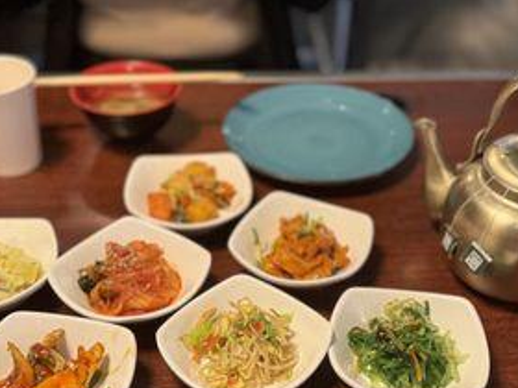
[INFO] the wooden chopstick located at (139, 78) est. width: 0.6 cm
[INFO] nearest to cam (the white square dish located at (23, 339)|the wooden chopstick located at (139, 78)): the white square dish
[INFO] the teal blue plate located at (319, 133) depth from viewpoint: 83.1 cm
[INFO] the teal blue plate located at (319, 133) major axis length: 16.7 cm
